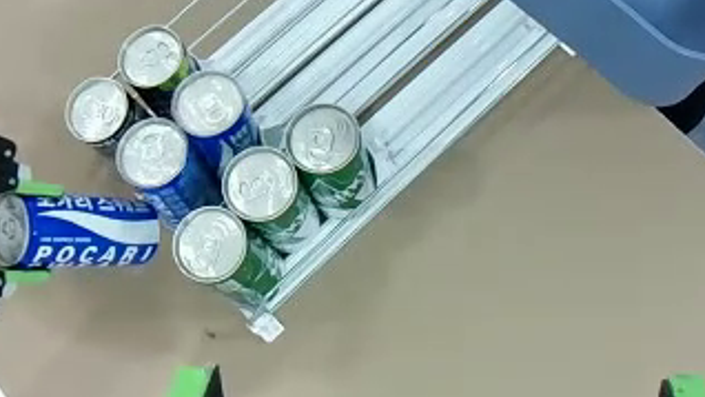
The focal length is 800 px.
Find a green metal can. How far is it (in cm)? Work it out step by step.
Position in the image: (262, 187)
Edge pixels: (249, 221), (296, 174)
Size in the image = √((296 − 249)² + (221 − 174)²) = 66 px
Actual size ≈ 4.5 cm
Depth = focal length × actual size ÷ size in the image = 800 × 4.5 ÷ 66 = 54.5 cm
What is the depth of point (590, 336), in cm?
63.1
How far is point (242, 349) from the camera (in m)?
0.635
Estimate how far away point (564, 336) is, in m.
0.632
